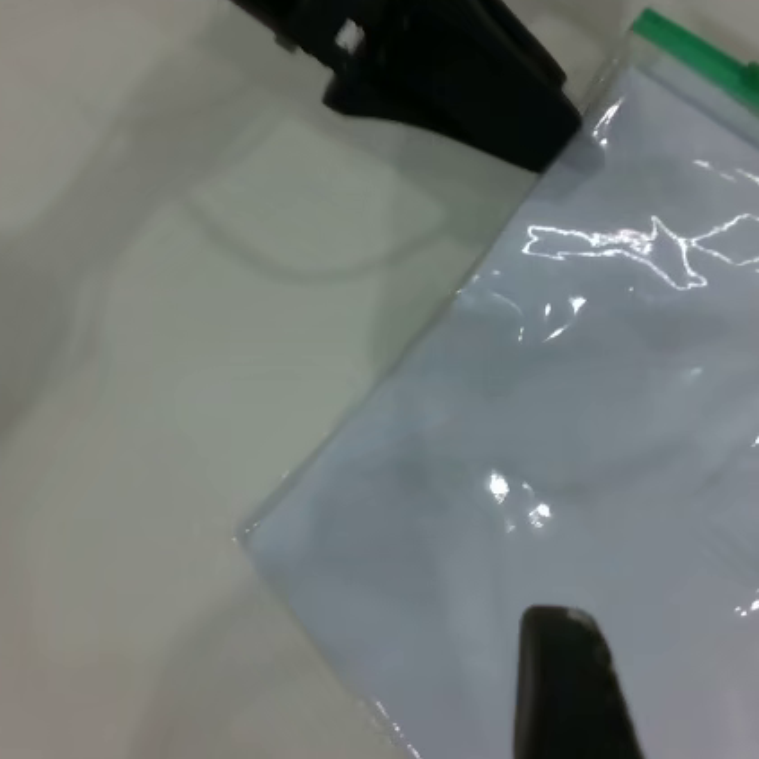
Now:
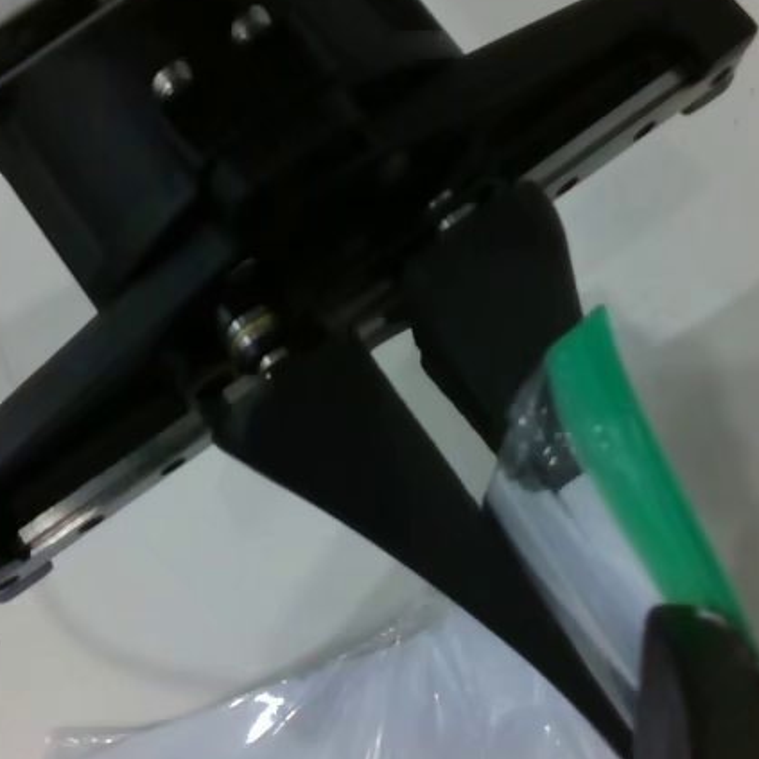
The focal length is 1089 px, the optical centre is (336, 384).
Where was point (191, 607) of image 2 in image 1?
[309, 381]
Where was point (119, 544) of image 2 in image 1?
[233, 364]
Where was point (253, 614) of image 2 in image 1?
[358, 368]
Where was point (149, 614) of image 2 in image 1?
[279, 396]
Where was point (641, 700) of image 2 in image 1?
on the gripper
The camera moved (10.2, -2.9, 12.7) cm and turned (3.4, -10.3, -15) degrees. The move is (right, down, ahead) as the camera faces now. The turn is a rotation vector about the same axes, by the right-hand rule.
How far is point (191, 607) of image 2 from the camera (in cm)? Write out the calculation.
Same point in image 1: (309, 381)
Lens distortion: small
With the camera's turn undone = (309, 381) rotated by (-3.4, 10.3, 15) degrees = (497, 464)
Parallax in x = 497 - 191 = 306 px
Pixels from centre = 497 - 336 = 161 px
Depth = (focal length × move right - pixels from centre × move ahead) / parallax = (1089 × 10.2 - 161 × 12.7) / 306 = (11107.8 - 2044.7) / 306 = 9063.1 / 306 = 29.6 cm
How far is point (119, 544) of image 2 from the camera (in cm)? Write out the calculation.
Same point in image 1: (233, 364)
Lens distortion: small
With the camera's turn undone = (233, 364) rotated by (-3.4, 10.3, 15) degrees = (427, 428)
Parallax in x = 427 - 119 = 308 px
Pixels from centre = 427 - 336 = 91 px
Depth = (focal length × move right - pixels from centre × move ahead) / parallax = (1089 × 10.2 - 91 × 12.7) / 308 = (11107.8 - 1155.7) / 308 = 9952.1 / 308 = 32.3 cm
